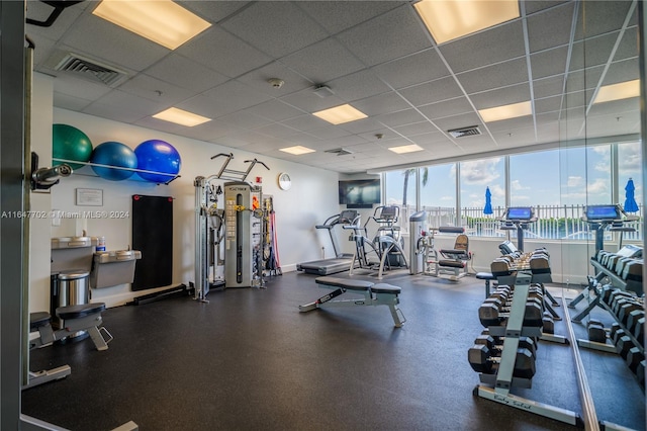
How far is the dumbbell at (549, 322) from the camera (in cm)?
288.6
